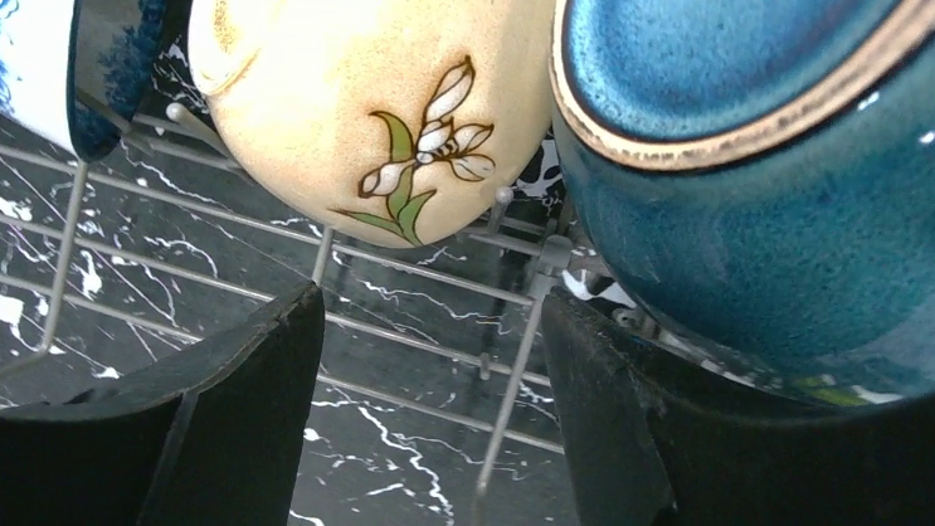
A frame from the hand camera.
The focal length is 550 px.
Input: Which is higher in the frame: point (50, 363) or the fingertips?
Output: The fingertips
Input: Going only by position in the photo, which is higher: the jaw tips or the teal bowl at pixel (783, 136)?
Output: The teal bowl at pixel (783, 136)
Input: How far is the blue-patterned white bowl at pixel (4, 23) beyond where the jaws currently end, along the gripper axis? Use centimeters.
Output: 3.7
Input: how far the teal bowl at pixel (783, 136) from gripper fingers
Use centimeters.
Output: 10.1
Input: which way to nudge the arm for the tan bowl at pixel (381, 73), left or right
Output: left
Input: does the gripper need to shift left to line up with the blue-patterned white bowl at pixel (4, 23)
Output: Yes
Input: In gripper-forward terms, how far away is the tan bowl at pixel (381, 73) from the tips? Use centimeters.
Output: 2.0
